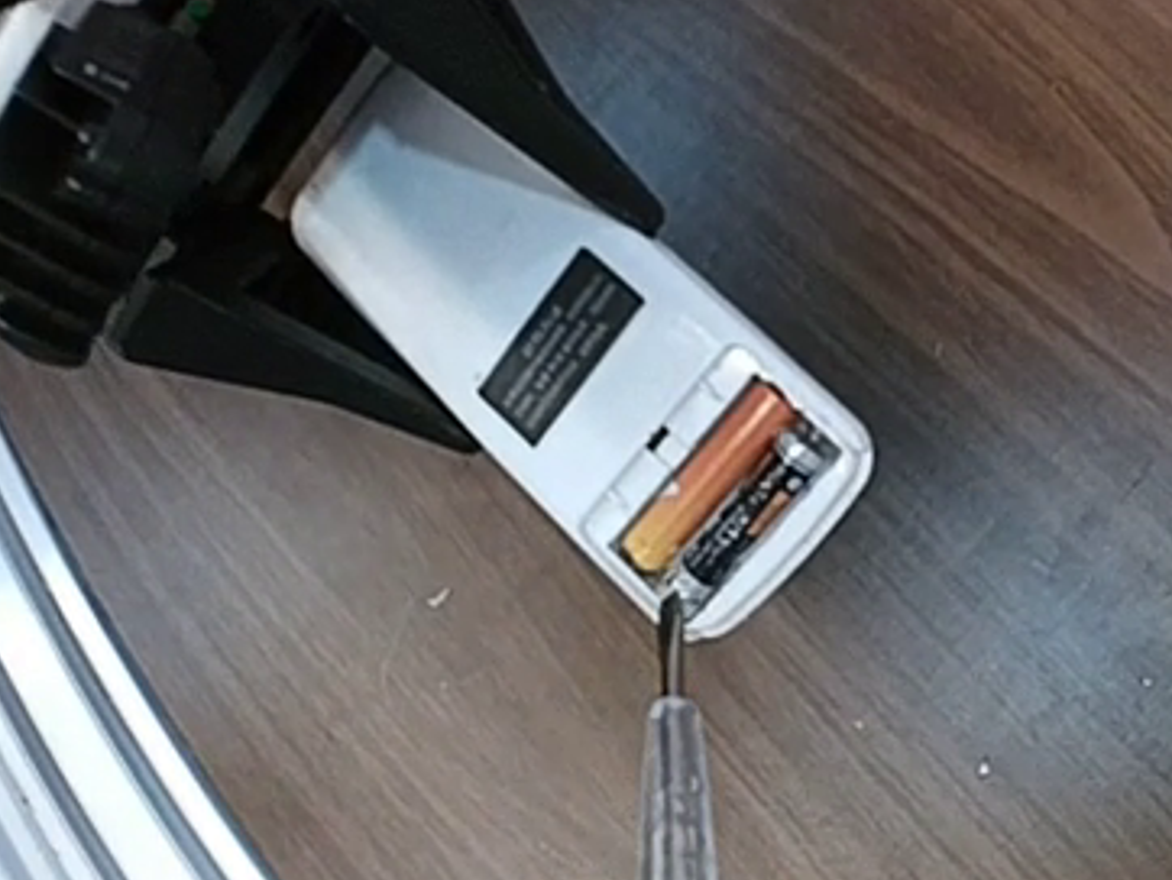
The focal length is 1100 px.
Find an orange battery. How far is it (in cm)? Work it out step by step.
Position in the image: (736, 444)
Edges: (634, 567), (778, 396)
Span in the image = √((778 − 634)² + (567 − 396)²) = 224 px
Real span ≈ 4.3 cm
Distance = focal length × real span ÷ span in the image = 1100 × 4.3 ÷ 224 = 21.1 cm
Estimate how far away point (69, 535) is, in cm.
28.7
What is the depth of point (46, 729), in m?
0.272
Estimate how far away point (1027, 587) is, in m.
0.239
